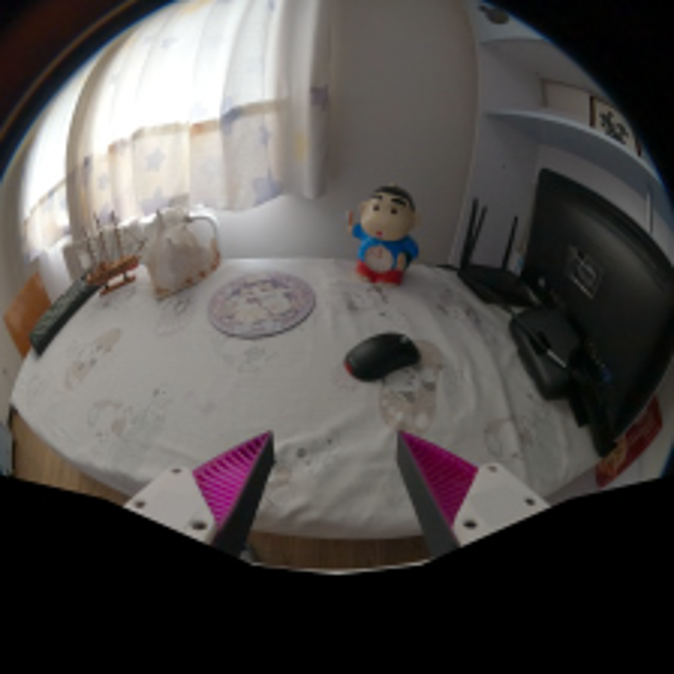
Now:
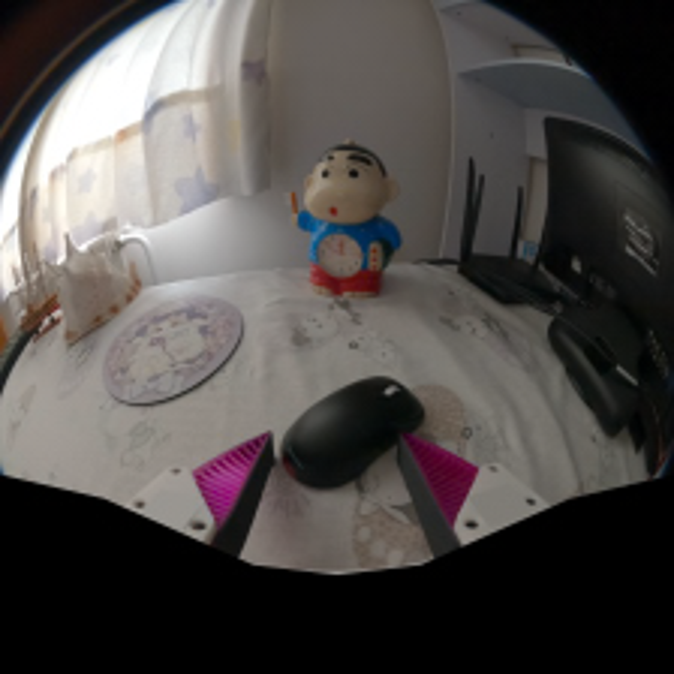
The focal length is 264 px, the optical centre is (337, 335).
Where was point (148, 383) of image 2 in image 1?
[254, 325]
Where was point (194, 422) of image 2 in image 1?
[292, 346]
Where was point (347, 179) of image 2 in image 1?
[389, 214]
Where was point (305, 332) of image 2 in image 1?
[354, 303]
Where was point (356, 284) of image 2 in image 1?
[386, 277]
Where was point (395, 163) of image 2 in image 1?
[423, 183]
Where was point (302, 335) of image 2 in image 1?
[353, 305]
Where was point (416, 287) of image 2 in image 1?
[425, 283]
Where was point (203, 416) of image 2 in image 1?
[298, 343]
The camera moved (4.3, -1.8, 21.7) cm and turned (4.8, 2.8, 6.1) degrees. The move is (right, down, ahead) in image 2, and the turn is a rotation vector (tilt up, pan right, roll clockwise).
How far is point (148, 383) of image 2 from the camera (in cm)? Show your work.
Match in image 1: (254, 325)
Lens distortion: too large to triangulate
Depth by eye ≈ 24.0 cm
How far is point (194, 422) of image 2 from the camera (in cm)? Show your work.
Match in image 1: (292, 346)
Lens distortion: too large to triangulate
Depth by eye ≈ 21.1 cm
